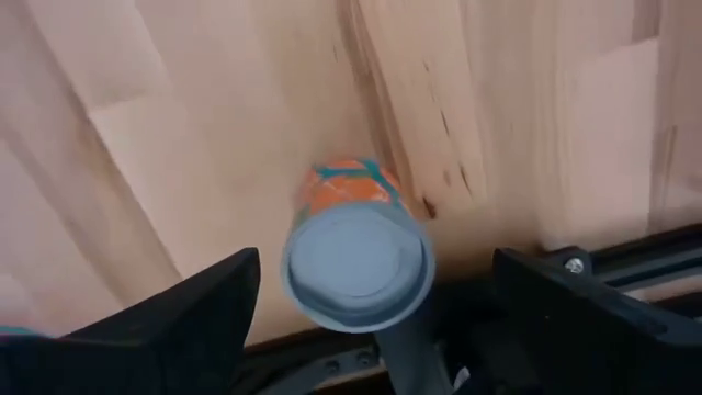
Say which is nearer to the lens: the surface at column 146, row 42 or the surface at column 54, row 284.
(A) the surface at column 54, row 284 (B) the surface at column 146, row 42
B
Say which is nearer to the lens: the surface at column 532, row 334 or the surface at column 646, row 79.
(A) the surface at column 532, row 334 (B) the surface at column 646, row 79
A
How far does the camera sit from the surface at column 244, row 161?
(A) 19 centimetres (B) 8 centimetres (C) 13 centimetres (D) 6 centimetres
A
Depth of the surface at column 192, row 145 from the viewer?
(A) 18 centimetres (B) 12 centimetres
A
